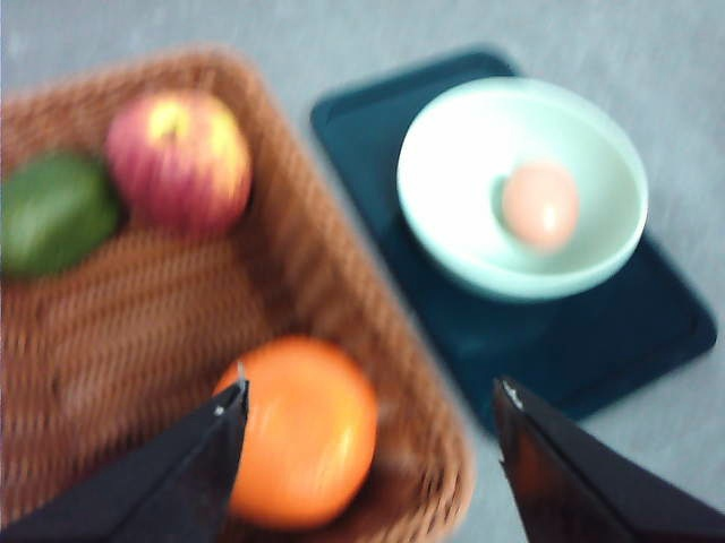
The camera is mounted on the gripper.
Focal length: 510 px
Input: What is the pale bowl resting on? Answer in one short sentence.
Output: The pale bowl is resting on a dark blue-green tray.
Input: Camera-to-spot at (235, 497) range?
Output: 20.9 centimetres.
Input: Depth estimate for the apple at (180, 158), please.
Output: 25.3 centimetres.
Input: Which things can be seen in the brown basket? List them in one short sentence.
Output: The basket holds a red-and-yellow apple, a dark green fruit or vegetable, and a round orange fruit.
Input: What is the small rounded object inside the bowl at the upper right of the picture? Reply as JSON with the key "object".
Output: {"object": "light brown egg"}
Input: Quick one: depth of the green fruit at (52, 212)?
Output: 25.6 centimetres.
